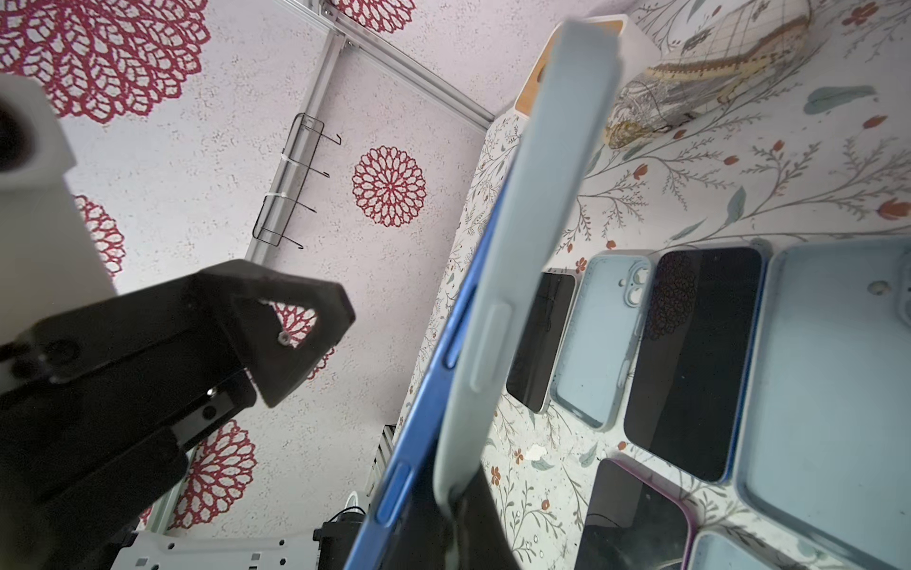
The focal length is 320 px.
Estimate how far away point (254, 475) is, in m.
0.65
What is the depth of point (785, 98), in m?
0.23
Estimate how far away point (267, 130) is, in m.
0.63
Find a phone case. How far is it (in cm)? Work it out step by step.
Pixel: (608, 315)
Edges: (578, 417), (625, 255)
Apparent span = sqrt((625 - 578)^2 + (417 - 255)^2) = 169 px
True span ≈ 15.3 cm
Depth = focal length * true span / apparent span = 320 * 15.3 / 169 = 29.0 cm
